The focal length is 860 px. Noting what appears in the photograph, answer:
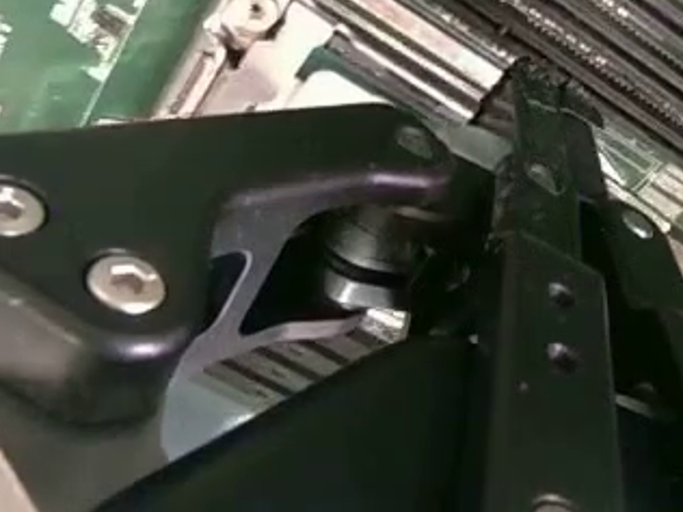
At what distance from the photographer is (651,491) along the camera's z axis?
80mm

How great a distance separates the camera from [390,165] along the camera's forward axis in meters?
0.104

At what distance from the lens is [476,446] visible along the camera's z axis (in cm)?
7.1

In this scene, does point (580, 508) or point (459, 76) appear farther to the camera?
point (459, 76)

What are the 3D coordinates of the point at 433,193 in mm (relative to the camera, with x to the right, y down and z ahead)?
(12, -8, 108)

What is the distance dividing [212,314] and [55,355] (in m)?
0.027

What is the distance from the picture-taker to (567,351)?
8.3 centimetres

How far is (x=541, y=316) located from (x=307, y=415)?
0.026 metres

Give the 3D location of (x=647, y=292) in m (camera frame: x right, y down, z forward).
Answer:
(0.038, 0.005, 0.105)

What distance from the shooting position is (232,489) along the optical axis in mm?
66

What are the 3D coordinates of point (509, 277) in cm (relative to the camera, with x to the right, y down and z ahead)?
(1.8, 0.2, 8.9)

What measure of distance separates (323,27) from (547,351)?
100mm

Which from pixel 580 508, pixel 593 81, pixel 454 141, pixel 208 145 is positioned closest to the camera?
pixel 580 508

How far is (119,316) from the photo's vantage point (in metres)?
0.071

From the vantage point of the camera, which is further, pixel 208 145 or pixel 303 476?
pixel 208 145

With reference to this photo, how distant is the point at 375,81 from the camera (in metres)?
0.171

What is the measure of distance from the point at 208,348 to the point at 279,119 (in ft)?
0.089

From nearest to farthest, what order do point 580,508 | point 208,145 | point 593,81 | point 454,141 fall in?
point 580,508 < point 208,145 < point 454,141 < point 593,81

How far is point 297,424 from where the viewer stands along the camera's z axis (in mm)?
73

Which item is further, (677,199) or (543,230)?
(677,199)

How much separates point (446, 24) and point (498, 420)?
110mm

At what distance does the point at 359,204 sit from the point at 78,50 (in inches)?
4.23

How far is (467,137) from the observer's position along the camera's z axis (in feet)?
0.419
